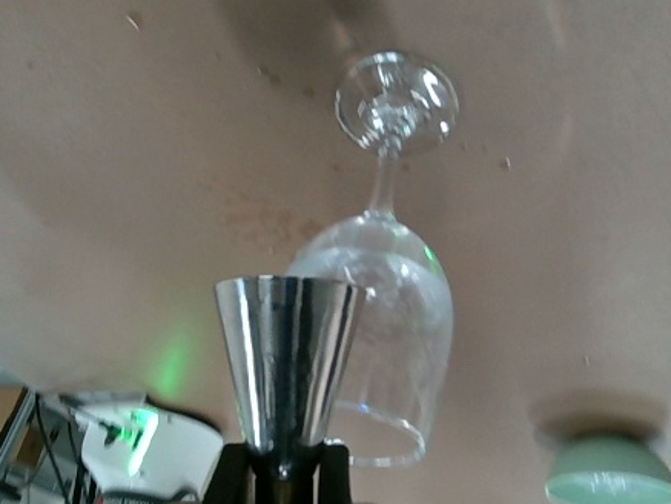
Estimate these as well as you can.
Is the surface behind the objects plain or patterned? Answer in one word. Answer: Plain
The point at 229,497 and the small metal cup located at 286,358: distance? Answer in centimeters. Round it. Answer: ~3 cm.
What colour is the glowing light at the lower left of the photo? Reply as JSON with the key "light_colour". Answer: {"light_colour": "green"}
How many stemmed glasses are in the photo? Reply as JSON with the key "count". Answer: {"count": 1}
